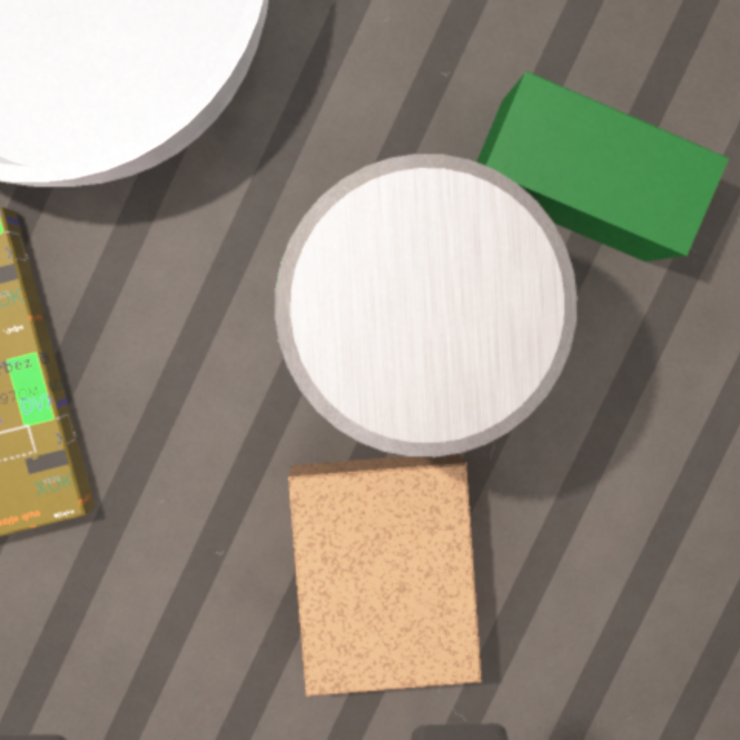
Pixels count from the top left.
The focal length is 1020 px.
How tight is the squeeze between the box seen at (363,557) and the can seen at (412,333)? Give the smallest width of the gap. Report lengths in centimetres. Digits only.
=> 1.5
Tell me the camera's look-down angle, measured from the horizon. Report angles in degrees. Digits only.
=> 86
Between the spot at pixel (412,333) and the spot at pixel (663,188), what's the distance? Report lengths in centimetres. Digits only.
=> 11.5
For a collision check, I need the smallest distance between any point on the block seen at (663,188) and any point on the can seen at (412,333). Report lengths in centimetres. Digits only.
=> 1.1
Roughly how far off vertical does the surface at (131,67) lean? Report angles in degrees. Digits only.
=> 90
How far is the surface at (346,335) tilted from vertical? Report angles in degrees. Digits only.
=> 90
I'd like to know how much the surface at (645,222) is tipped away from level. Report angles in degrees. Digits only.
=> 0
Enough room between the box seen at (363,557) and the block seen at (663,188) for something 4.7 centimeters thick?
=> yep
